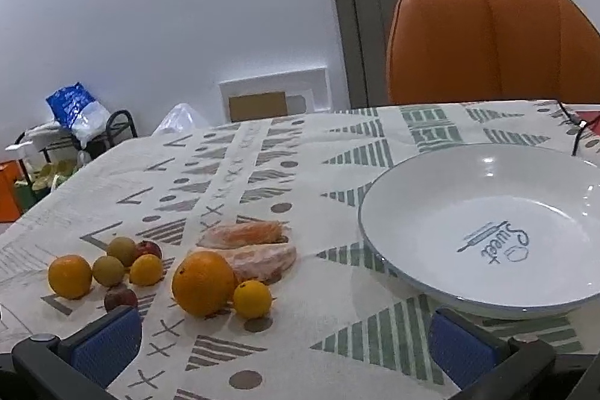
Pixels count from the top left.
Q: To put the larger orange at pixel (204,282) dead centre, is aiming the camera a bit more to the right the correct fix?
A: No.
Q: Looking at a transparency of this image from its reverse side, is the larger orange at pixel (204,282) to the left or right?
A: Right.
